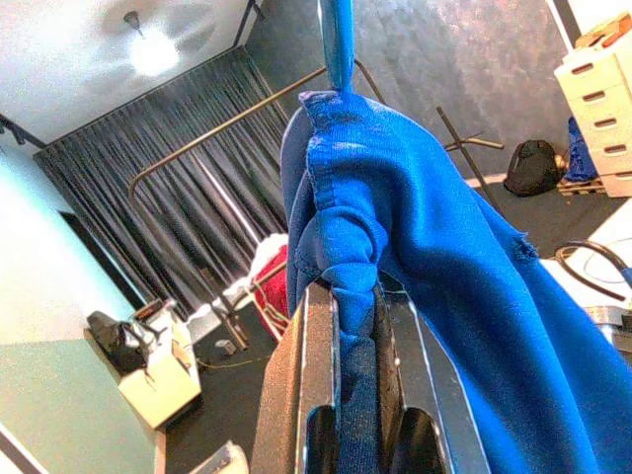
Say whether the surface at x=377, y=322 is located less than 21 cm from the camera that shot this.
Yes.

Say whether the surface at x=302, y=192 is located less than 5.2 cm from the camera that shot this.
No.

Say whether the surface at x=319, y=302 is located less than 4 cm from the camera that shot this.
No.

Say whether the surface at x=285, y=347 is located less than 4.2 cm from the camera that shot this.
No.

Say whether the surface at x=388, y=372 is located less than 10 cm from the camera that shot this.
Yes.

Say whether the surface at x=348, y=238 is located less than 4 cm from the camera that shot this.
No.

